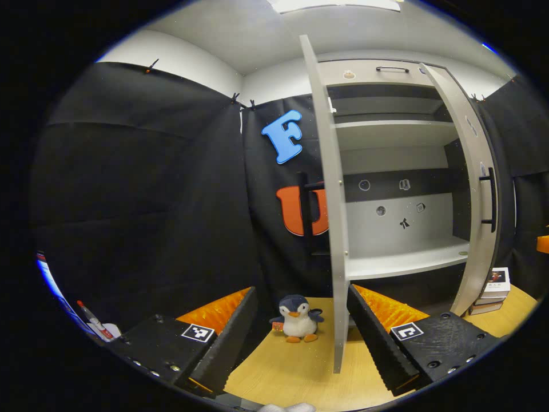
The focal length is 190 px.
Query: What's the distance from my viewpoint to the surface at <388, 165>? I need it in centimeters. Answer in a sentence.
Result: It's 57.1 cm away.
Query: I want to know how far the surface at <390, 190> is from the camera. I need it in centimeters. Tell me briefly.
Result: 57.6 cm.
Query: Find the distance between the surface at <195, 328> and the camera. I need it in centimeters. Tell me briefly.
Result: 7.4 cm, roughly.
Query: The surface at <420, 266> or the surface at <225, 162>, which one's closer? Answer in a sentence.
Result: I'd say the surface at <420, 266>.
Query: How far away does the surface at <218, 194> sit from the point where this was shot? I need it in centimeters. Answer in a sentence.
Result: It's about 91.2 cm away.
